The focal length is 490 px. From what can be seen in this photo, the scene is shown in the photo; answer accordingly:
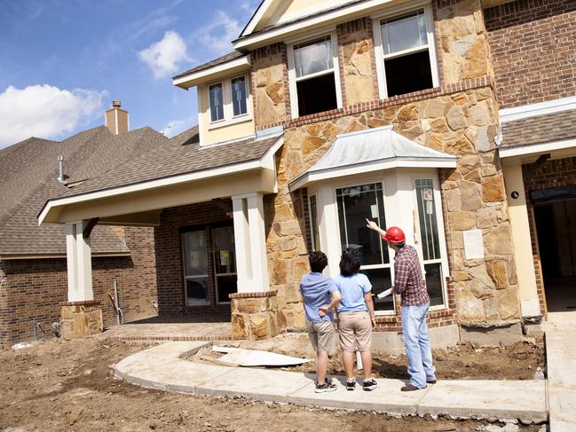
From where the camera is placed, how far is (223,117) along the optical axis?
11133 millimetres

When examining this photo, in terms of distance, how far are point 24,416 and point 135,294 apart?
1209cm

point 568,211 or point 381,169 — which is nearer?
point 381,169

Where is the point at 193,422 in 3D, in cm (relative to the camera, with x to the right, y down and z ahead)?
(-101, 219, 518)

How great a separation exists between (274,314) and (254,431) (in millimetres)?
4549

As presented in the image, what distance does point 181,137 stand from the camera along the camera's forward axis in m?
13.5

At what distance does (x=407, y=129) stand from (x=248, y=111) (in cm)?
370

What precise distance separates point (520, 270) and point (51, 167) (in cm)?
1782

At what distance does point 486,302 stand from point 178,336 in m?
5.82

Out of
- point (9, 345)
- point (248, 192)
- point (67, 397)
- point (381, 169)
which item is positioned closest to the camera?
point (67, 397)

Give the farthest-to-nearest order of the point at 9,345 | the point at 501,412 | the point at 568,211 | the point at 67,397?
the point at 568,211 → the point at 9,345 → the point at 67,397 → the point at 501,412

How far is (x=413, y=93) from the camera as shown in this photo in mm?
8719

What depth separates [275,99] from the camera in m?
10.0

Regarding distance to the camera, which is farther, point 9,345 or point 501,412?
point 9,345

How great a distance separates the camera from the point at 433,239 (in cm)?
829

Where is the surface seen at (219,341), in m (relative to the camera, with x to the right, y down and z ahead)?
(-1.28, 2.34, 9.14)

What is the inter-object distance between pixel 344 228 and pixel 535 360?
11.4ft

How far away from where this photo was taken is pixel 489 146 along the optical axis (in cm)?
814

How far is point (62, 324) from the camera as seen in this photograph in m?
11.5

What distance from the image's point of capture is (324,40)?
9719 mm

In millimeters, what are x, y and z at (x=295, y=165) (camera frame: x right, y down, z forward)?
(157, -996, 9609)

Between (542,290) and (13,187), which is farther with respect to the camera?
(13,187)

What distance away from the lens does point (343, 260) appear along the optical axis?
5.54 metres
